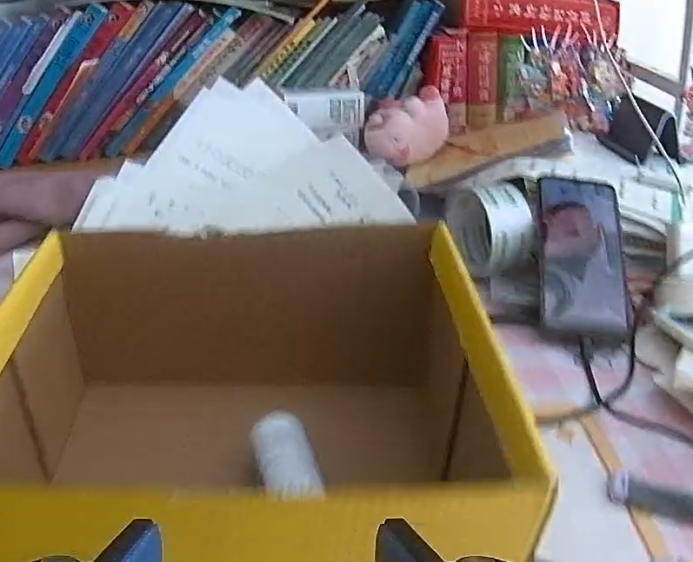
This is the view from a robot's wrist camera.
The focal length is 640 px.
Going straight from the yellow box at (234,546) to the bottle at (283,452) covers 0.125 m.
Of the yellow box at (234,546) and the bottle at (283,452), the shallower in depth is the yellow box.
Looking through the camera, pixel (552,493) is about 0.206 m away.
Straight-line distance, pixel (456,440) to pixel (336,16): 0.546 m.
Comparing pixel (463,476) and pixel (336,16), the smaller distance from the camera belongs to pixel (463,476).
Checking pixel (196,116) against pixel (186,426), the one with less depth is pixel (186,426).
